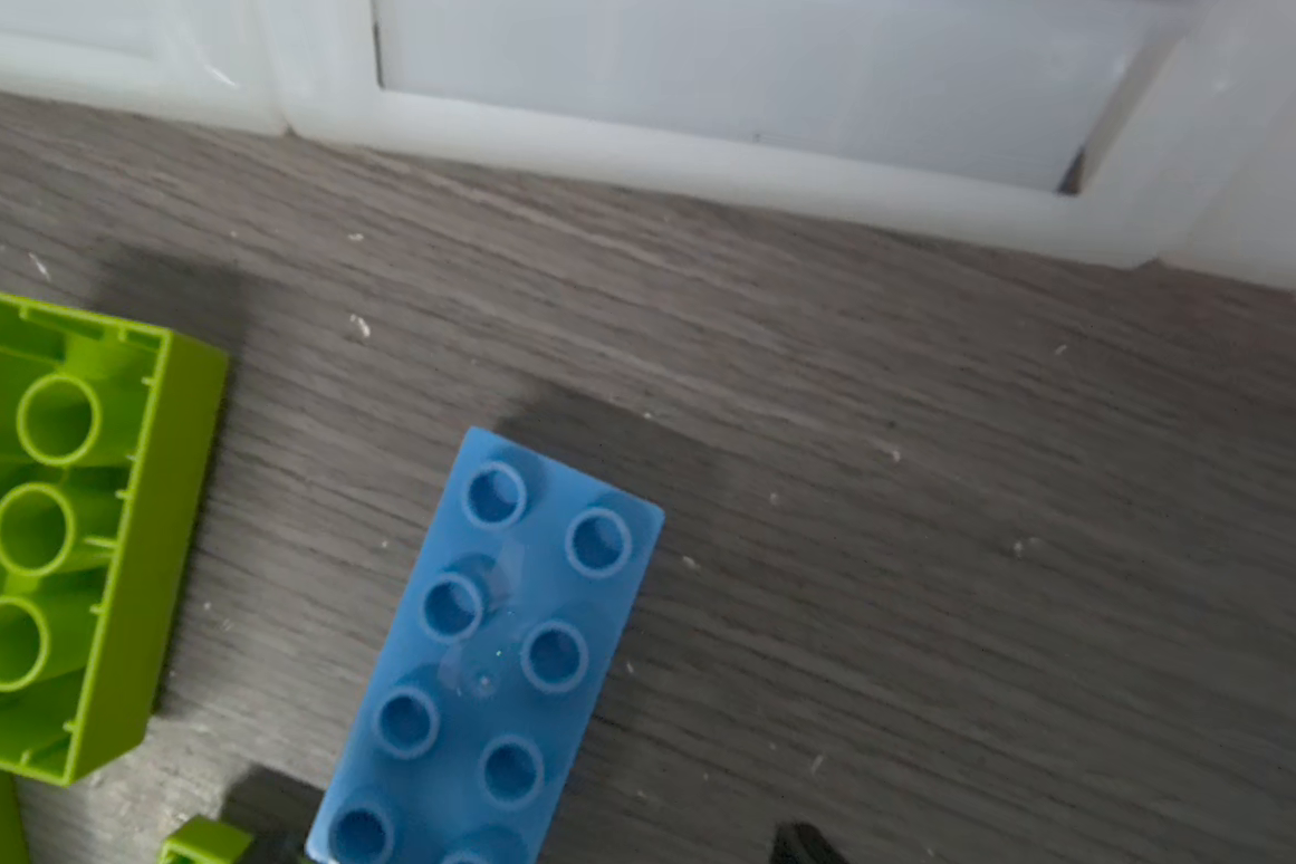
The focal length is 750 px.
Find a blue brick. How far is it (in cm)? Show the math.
Pixel: (489, 677)
Edges: (384, 647), (586, 726)
Apparent span = sqrt((586 - 384)**2 + (726 - 647)**2) = 217 px
True span ~ 3.1 cm
Distance = focal length * true span / apparent span = 750 * 3.1 / 217 = 10.7 cm
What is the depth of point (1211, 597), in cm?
12.1
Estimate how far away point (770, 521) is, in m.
0.13
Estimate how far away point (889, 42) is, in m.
0.09
